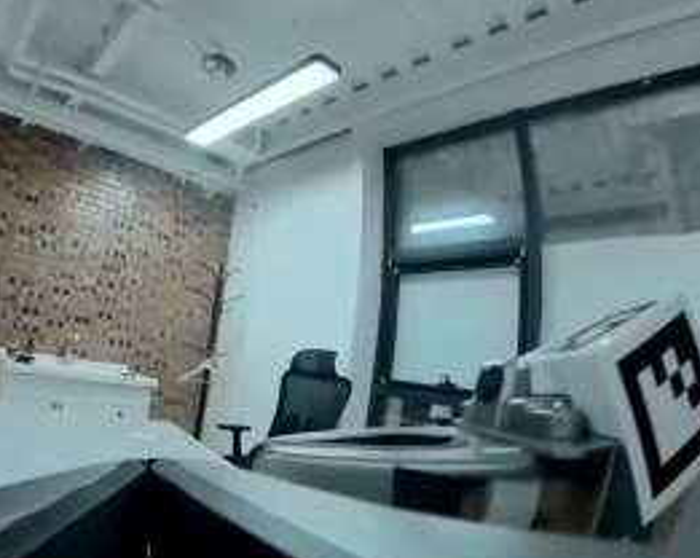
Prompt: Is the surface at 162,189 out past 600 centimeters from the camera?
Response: no

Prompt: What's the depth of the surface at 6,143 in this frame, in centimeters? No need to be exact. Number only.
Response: 194

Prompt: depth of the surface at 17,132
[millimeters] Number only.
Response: 2005

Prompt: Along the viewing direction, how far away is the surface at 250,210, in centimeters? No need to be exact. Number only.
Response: 343

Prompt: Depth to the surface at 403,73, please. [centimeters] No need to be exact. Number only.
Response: 267

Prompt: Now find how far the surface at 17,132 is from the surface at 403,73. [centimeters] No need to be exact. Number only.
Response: 267

